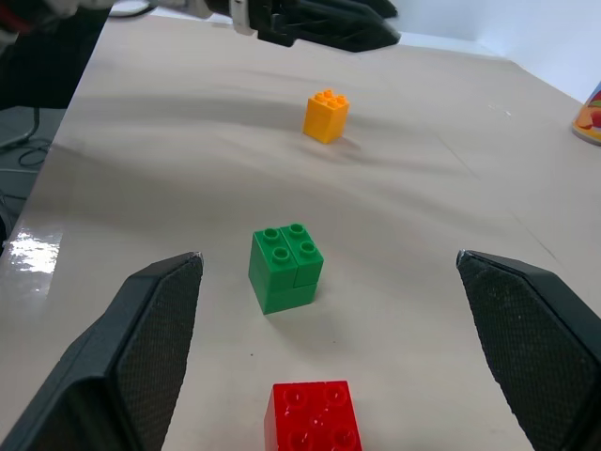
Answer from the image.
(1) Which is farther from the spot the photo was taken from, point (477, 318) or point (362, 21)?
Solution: point (362, 21)
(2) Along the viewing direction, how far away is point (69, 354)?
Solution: 6 cm
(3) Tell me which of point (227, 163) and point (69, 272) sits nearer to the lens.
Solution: point (69, 272)
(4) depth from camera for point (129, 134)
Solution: 32 cm
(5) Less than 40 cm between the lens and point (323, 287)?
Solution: yes
